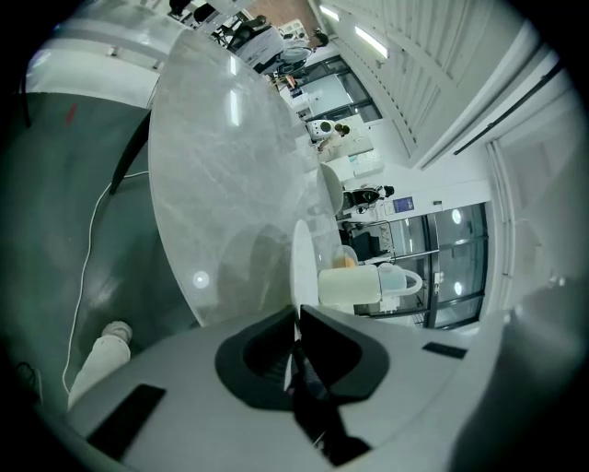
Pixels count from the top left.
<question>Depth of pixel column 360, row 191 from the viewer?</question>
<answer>210.6 cm</answer>
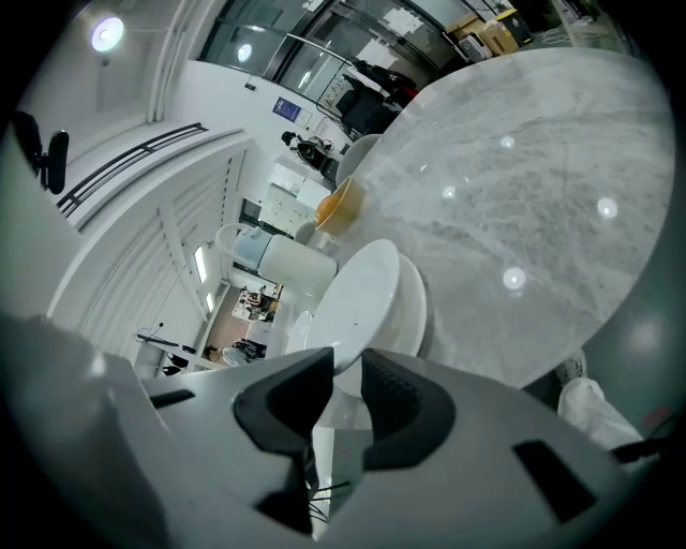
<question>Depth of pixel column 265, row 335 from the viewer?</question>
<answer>152.4 cm</answer>
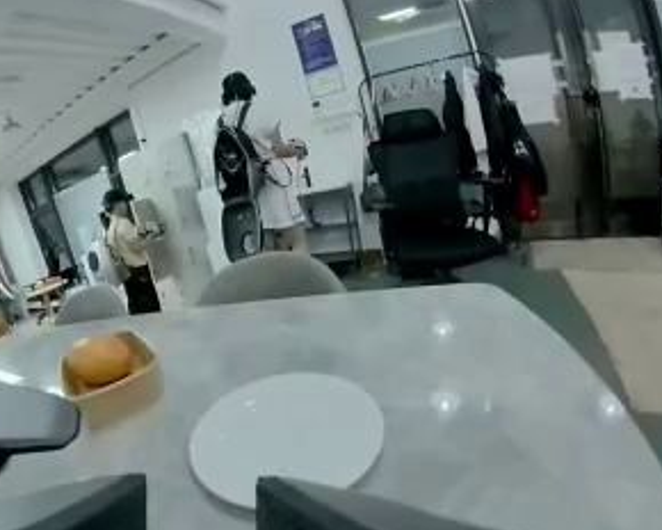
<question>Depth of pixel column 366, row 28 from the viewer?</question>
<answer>278.8 cm</answer>
